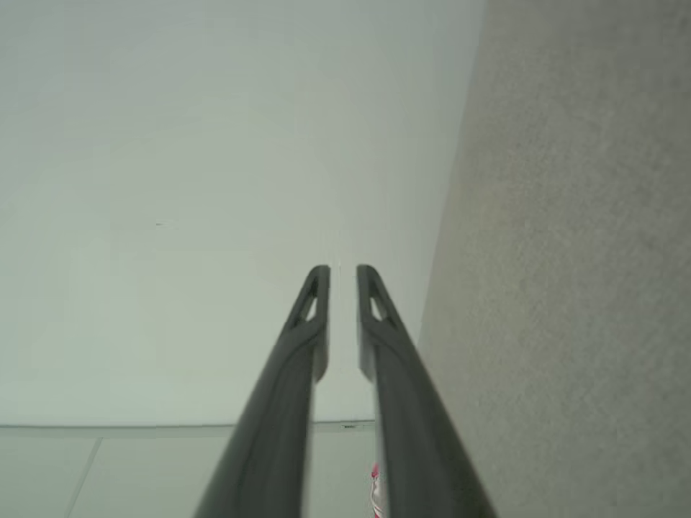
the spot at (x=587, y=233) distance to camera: 164 mm
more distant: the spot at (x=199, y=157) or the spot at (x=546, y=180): the spot at (x=199, y=157)
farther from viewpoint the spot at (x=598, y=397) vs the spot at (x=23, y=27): the spot at (x=23, y=27)
